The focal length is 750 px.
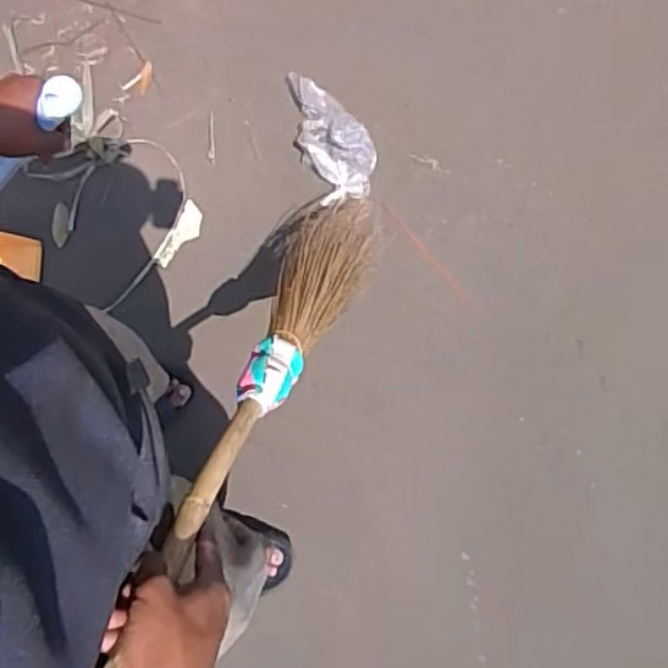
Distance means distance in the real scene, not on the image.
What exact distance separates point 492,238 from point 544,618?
0.71m

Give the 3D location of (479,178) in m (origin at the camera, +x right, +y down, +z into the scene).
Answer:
(0.300, -0.325, 1.566)

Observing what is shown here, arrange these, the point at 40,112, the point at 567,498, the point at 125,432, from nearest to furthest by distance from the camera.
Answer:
1. the point at 125,432
2. the point at 40,112
3. the point at 567,498

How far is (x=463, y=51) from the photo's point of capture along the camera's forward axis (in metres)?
1.59

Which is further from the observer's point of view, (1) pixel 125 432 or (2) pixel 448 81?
(2) pixel 448 81

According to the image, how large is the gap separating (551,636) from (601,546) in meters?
0.18

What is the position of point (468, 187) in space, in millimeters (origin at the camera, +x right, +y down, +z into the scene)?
(277, -307, 1565)

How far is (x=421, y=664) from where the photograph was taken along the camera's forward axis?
1472 millimetres

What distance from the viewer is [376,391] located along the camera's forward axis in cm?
152.7

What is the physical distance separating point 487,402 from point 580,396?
0.17 m

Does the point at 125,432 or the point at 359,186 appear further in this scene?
the point at 359,186

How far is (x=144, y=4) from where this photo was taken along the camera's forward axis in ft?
5.13

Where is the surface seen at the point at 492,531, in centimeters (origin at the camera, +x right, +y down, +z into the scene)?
(29.0, 36.2, 147.5)

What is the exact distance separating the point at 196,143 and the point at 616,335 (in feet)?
2.98

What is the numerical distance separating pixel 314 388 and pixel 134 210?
51.9 cm

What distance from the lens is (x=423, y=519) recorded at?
4.899 ft

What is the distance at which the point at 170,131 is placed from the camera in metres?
1.51

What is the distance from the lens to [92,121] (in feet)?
4.90

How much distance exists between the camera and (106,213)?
58.83 inches

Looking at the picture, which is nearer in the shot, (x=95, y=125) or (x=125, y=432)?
(x=125, y=432)

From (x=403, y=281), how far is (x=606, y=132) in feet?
1.74

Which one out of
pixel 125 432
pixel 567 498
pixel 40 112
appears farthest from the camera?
pixel 567 498

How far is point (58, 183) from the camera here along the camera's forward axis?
1.49m
